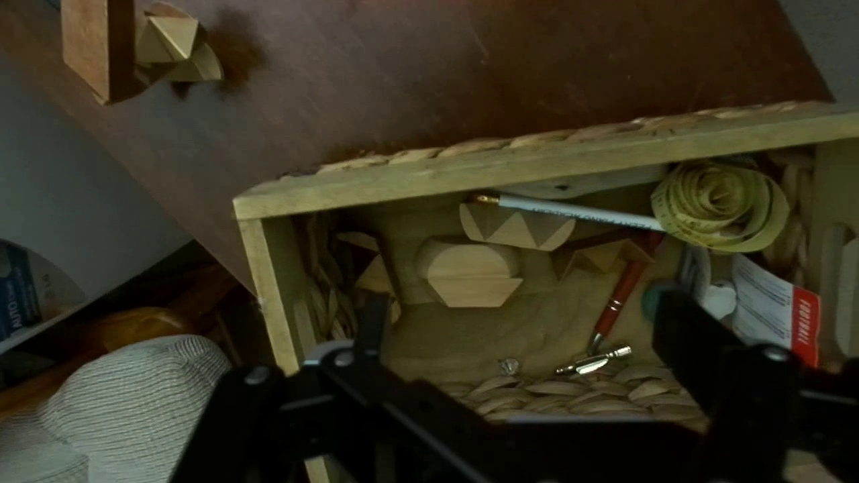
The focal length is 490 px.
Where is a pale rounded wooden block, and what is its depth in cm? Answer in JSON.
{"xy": [451, 259], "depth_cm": 32.3}
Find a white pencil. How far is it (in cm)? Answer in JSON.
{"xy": [609, 217], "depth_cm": 30.6}
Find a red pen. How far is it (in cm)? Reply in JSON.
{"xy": [633, 270], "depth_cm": 33.6}
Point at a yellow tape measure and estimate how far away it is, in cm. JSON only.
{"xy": [717, 202], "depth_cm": 27.7}
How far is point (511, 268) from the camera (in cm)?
32.3
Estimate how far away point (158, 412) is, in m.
0.53
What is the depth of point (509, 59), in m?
0.31
